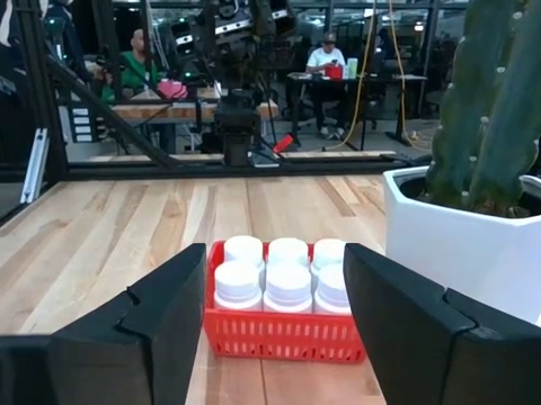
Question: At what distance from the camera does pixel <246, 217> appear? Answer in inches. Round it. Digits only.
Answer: 22

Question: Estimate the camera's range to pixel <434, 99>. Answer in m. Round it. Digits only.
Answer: 4.61

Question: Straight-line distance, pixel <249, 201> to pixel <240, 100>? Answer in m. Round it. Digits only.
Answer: 0.21

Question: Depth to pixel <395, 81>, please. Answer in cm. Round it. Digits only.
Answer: 409

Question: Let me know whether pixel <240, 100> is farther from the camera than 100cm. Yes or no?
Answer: no

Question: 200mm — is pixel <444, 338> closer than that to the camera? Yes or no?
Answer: yes

